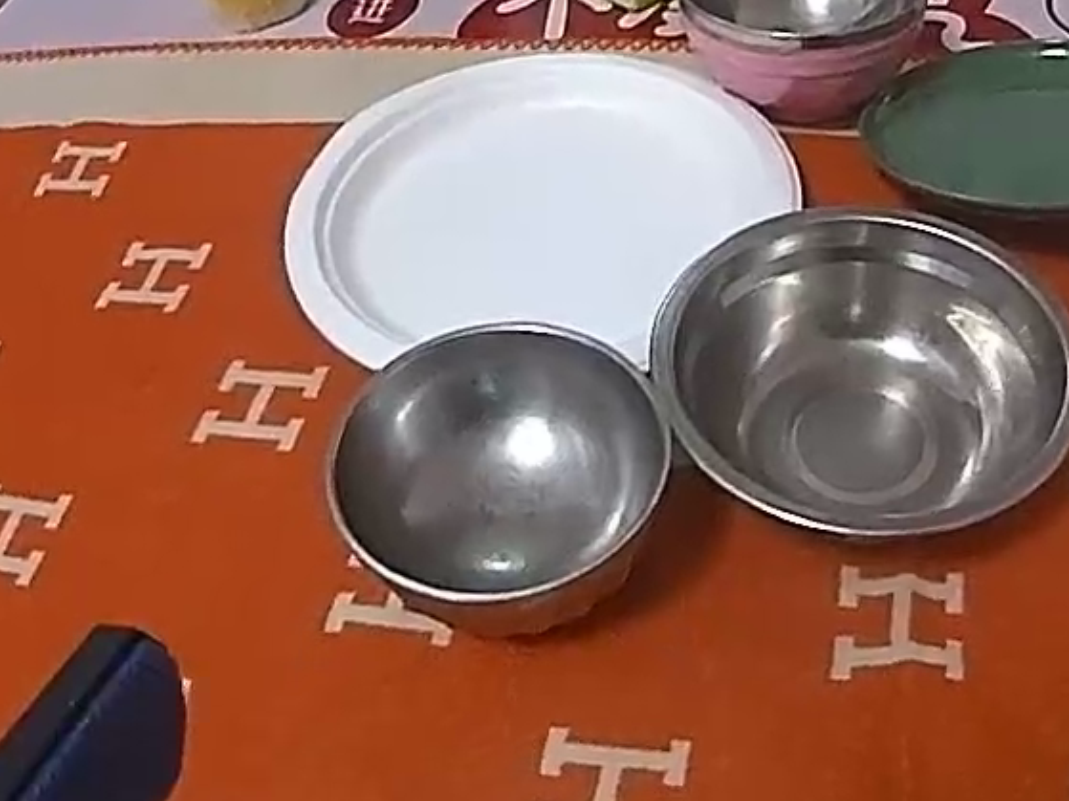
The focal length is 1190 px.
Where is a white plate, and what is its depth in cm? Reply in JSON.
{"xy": [547, 197], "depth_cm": 54.3}
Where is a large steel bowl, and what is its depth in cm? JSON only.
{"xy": [872, 369], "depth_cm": 45.5}
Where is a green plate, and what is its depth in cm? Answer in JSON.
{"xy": [1045, 130], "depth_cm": 55.3}
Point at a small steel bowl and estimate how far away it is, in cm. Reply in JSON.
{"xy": [503, 475], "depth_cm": 39.7}
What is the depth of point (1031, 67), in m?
0.578
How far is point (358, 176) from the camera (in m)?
0.545
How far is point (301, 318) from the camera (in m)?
0.498
